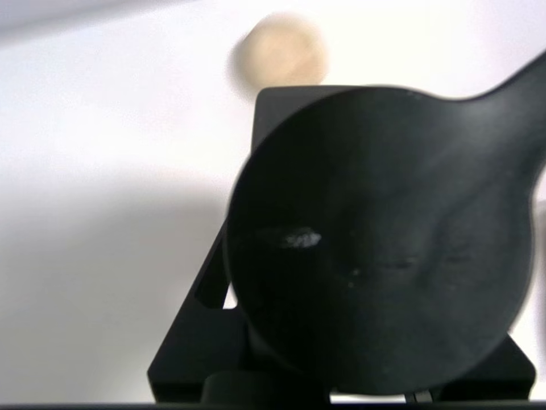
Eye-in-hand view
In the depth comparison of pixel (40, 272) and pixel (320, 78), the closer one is pixel (40, 272).
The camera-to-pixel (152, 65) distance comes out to 33.0 cm.
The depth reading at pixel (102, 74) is 32.6 cm.
